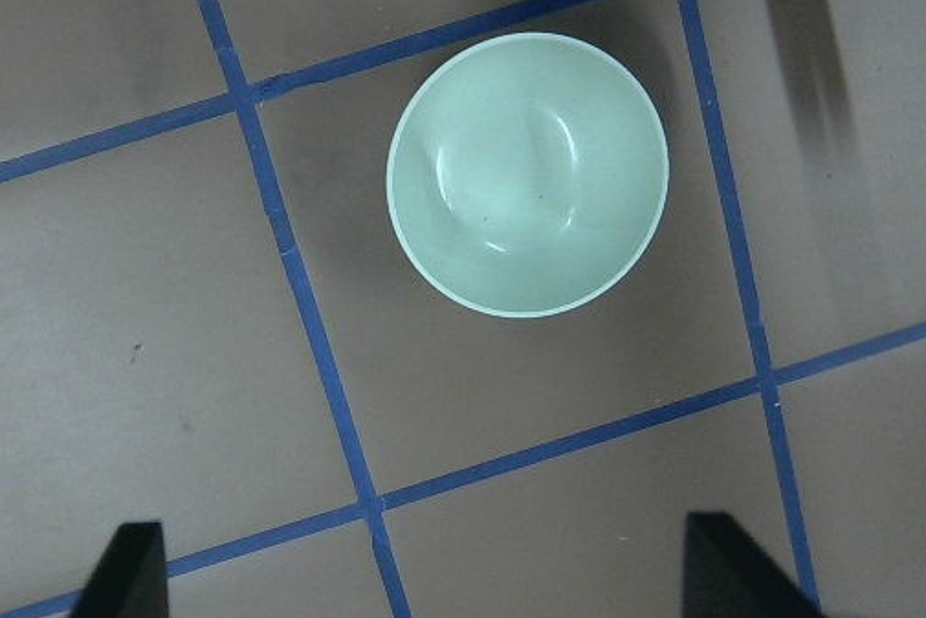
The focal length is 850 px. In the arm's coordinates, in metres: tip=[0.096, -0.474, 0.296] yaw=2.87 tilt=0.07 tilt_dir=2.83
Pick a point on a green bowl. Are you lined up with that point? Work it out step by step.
Green bowl: at (529, 167)
Spot straight below the gripper: (342, 271)
Offset right in the picture ≈ 0.099 m
Offset up in the picture ≈ 0.055 m
Picture right, in the arm's axes = (cos(yaw), sin(yaw)) = (cos(2.87), sin(2.87)) = (-0.963, 0.268)
Picture up, in the arm's axes = (-sin(yaw), cos(yaw)) = (-0.268, -0.963)
Move = offset right · picture right + offset up · picture up = 0.099 · (-0.963, 0.268) + 0.055 · (-0.268, -0.963) = (-0.110, -0.026) m
Goal = tip + move = (0.096, -0.474) + (-0.110, -0.026) = (-0.014, -0.500) m
Distance to move = √((-0.110)² + (-0.026)²) = 0.113 m
Lined up (within 0.02 m)? 0.113 ≥ 0.02, so no
